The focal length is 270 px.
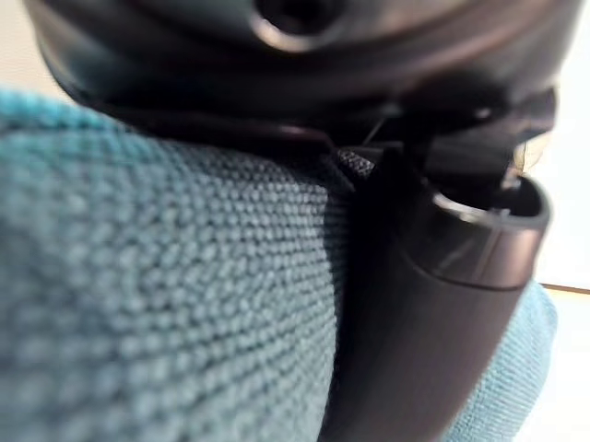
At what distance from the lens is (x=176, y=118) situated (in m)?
0.050

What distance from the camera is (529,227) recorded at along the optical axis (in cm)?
5.3

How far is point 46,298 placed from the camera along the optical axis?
0.097 ft

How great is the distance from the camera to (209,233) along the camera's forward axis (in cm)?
4.3

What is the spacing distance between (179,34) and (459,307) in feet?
0.232

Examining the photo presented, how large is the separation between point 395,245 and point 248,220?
33 mm

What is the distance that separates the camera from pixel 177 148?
4.5 centimetres

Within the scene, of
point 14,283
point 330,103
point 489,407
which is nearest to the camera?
point 14,283

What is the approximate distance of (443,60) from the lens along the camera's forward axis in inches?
1.70

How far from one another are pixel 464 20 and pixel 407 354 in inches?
2.52

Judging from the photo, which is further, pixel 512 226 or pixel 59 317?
pixel 512 226

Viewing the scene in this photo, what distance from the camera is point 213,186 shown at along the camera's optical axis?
1.77 inches

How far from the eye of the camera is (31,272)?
2.9 centimetres

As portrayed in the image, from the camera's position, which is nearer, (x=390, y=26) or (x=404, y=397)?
(x=390, y=26)

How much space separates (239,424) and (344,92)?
56mm

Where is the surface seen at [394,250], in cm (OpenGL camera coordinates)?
(2.0, -0.3, -6.1)

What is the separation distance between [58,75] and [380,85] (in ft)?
0.185

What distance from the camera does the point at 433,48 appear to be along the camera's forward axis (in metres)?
0.041

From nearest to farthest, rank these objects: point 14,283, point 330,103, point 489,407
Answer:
1. point 14,283
2. point 330,103
3. point 489,407

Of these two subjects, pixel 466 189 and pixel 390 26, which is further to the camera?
pixel 466 189

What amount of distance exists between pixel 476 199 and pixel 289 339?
0.052 metres

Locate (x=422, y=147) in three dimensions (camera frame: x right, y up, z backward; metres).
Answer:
(0.025, 0.019, -0.060)

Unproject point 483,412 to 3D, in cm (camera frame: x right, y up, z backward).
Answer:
(5.9, -5.9, -9.1)
